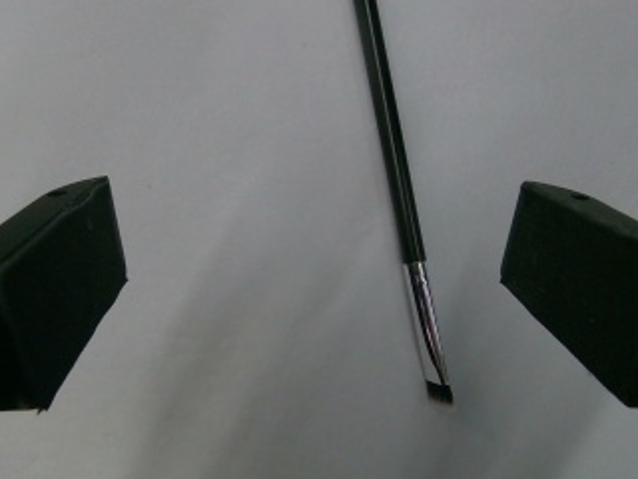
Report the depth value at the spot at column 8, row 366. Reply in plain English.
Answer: Relative to the camera, the spot at column 8, row 366 sits at a depth of 6.0 centimetres.
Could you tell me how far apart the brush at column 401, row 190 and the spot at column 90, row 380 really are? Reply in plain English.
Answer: The distance separating the brush at column 401, row 190 and the spot at column 90, row 380 is roughly 12.8 centimetres.
